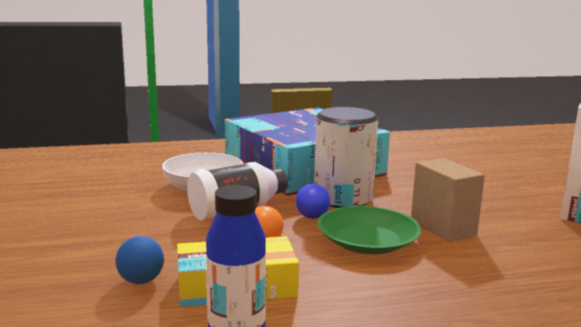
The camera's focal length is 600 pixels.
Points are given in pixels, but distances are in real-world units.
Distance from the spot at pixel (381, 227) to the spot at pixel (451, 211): 8.1 cm
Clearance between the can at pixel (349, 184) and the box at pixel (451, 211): 6.1 cm
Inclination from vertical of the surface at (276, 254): 90 deg
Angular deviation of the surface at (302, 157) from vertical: 0 deg
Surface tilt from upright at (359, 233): 90 deg
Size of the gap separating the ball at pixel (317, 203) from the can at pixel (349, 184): 1.7 cm
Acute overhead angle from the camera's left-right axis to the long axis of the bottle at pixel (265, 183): 33 deg
